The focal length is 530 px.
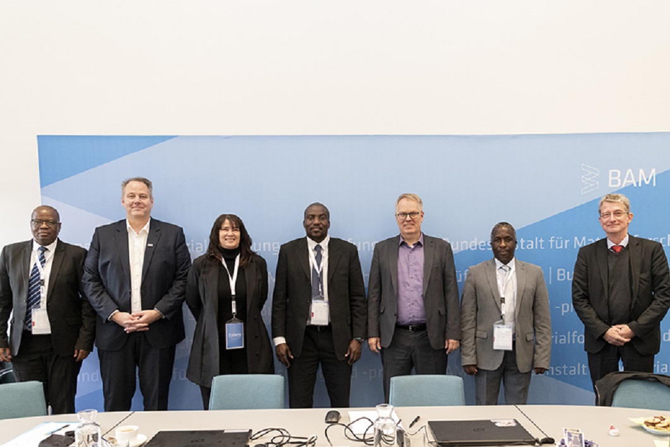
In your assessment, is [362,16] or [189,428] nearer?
[189,428]

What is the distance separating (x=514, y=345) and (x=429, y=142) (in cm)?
179

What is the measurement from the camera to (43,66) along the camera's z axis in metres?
4.41

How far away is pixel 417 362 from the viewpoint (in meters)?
3.96

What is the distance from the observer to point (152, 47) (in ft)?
14.5

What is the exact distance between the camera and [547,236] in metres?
4.54

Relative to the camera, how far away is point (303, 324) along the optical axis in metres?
3.93

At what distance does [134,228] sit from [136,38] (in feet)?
5.33

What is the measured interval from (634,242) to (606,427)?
1915mm

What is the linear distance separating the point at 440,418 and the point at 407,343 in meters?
1.39

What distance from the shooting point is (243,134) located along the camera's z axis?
448 cm

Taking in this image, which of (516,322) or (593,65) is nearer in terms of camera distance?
(516,322)

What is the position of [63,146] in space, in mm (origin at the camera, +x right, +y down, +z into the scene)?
(-2250, -636, 4395)

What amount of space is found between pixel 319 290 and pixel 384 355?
70cm

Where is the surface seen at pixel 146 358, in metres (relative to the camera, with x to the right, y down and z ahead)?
(-1.41, 1.02, 3.97)

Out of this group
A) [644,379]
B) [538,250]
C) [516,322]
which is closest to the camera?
[644,379]

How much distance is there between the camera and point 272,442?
227cm

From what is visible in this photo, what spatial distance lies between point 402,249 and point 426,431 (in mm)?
1859

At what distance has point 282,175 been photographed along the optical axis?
4496 mm

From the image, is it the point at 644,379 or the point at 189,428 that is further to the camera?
the point at 644,379

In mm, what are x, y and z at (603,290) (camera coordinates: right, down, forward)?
(1940, 487, 3834)

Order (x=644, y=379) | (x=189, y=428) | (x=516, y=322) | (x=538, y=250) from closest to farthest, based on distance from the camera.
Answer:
(x=189, y=428) → (x=644, y=379) → (x=516, y=322) → (x=538, y=250)

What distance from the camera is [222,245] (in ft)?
12.6
